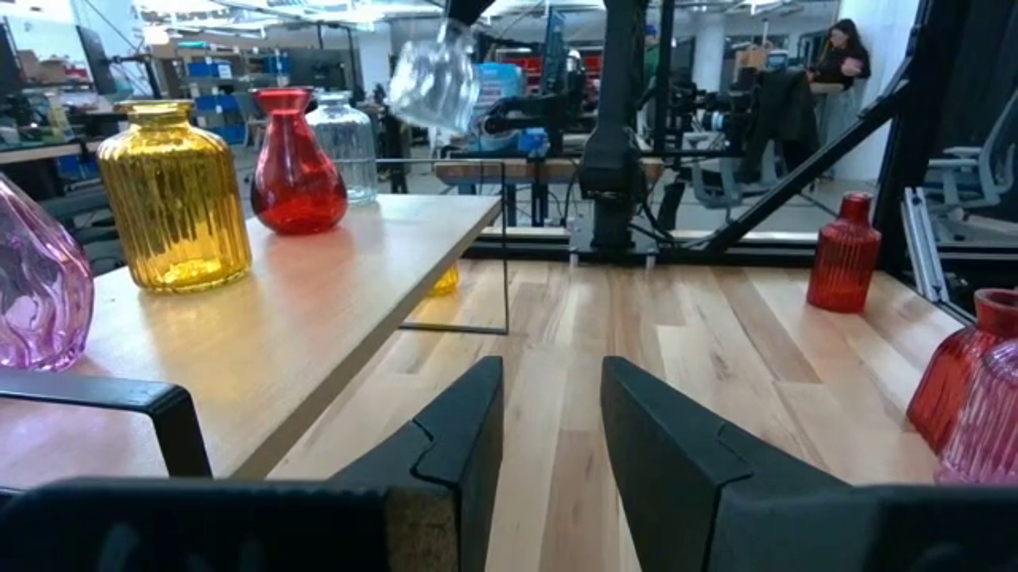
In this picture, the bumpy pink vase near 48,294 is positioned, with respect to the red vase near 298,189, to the left.
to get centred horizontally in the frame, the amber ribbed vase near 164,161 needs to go right.
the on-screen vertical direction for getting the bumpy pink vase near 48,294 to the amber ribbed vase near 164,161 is up
